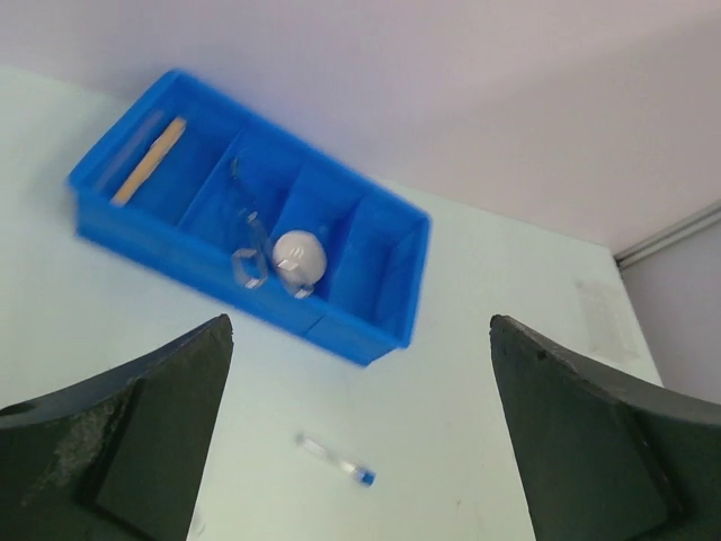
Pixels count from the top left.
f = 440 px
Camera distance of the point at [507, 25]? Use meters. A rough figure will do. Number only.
0.47
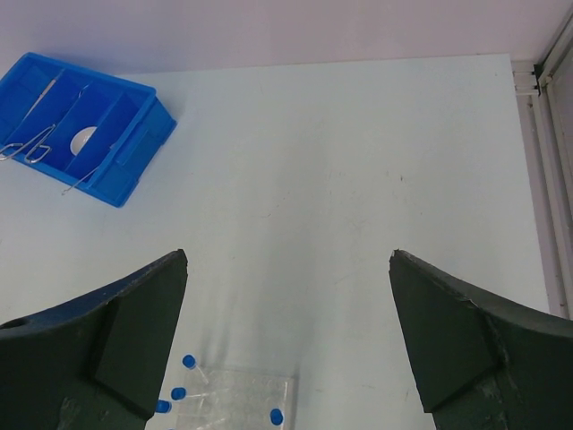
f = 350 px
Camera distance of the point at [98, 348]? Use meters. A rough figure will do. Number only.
0.08
